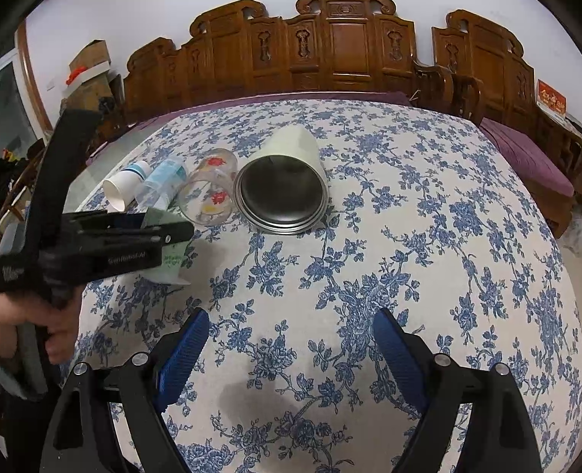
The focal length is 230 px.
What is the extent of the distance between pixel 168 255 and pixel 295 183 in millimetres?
146

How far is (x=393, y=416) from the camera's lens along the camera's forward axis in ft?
0.391

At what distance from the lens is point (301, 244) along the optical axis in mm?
237

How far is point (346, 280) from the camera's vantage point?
0.667ft

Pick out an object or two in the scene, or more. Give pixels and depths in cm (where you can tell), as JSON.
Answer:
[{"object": "purple cloth", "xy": [528, 164]}, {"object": "cup", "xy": [171, 259], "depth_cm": 19.2}]

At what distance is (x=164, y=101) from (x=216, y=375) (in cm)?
184.5

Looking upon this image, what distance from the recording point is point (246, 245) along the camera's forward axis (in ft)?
0.808

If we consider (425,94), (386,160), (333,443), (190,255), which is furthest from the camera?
(425,94)

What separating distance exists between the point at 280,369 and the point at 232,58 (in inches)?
60.21

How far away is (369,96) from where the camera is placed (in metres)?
0.939

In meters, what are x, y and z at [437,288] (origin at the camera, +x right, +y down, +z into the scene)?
(0.135, 0.046, 0.182)

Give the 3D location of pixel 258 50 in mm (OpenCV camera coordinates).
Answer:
(-184, -1070, 1022)

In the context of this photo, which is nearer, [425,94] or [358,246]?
[358,246]

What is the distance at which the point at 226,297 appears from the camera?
206 millimetres

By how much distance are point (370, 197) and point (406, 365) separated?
22.9 cm

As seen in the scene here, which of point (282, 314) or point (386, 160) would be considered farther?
point (386, 160)

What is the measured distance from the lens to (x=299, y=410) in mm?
134

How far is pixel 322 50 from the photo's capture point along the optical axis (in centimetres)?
94.6
